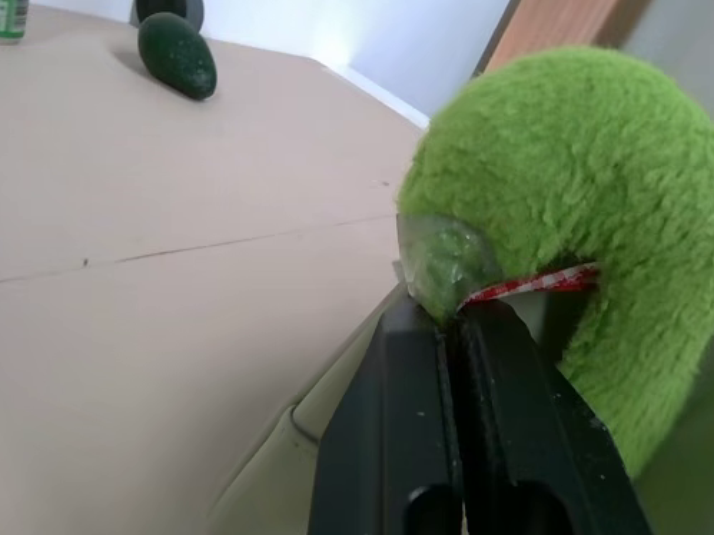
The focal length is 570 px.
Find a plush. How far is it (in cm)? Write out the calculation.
Position in the image: (575, 152)
Endpoints: (477, 78), (709, 339)
Size in pixels = √((709 − 477)² + (339 − 78)²) = 349 px
True size ≈ 5.4 cm
Distance = focal length × true size ÷ size in pixels = 570 × 5.4 ÷ 349 = 8.8 cm
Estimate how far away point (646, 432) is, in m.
0.090
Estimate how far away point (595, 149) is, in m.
0.083
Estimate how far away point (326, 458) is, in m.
0.064
